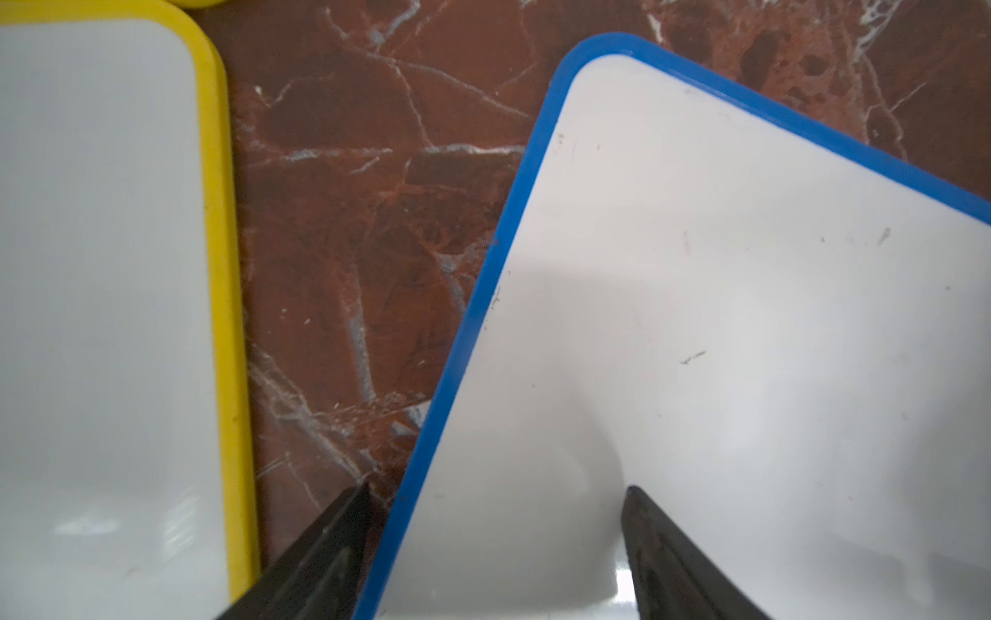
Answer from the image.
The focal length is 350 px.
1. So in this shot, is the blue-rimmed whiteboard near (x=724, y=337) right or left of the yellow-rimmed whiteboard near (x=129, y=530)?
right
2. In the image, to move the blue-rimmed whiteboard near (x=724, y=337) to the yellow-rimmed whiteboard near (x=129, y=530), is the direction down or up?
down
